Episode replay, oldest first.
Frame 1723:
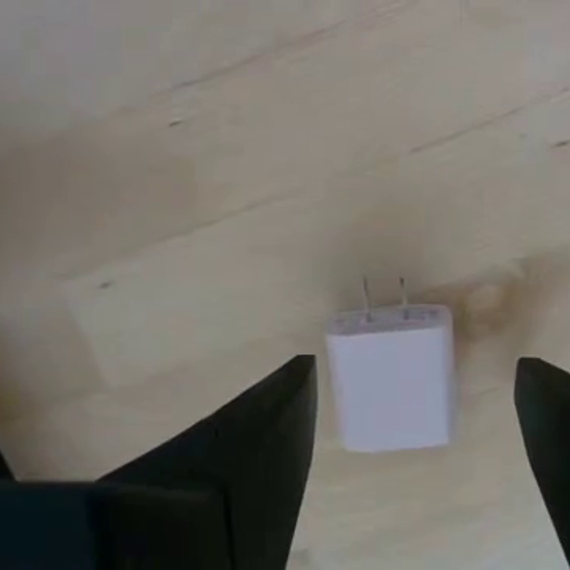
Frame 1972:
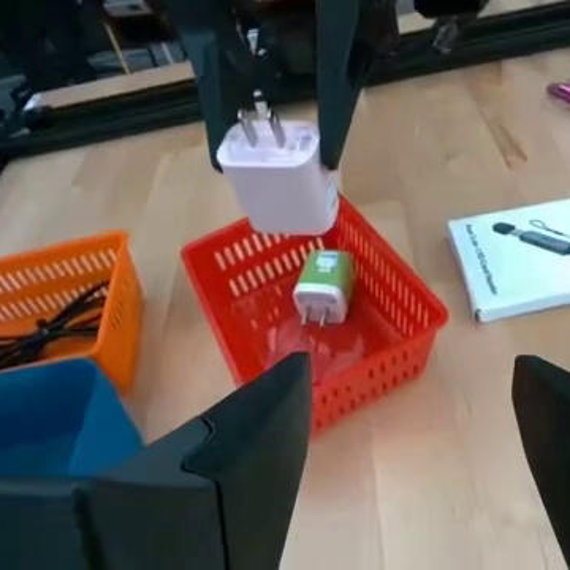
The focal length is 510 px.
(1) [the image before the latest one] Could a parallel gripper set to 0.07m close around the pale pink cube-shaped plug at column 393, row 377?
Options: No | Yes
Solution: Yes
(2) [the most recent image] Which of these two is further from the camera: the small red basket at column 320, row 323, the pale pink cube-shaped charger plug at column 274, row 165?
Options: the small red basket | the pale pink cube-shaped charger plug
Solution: the small red basket
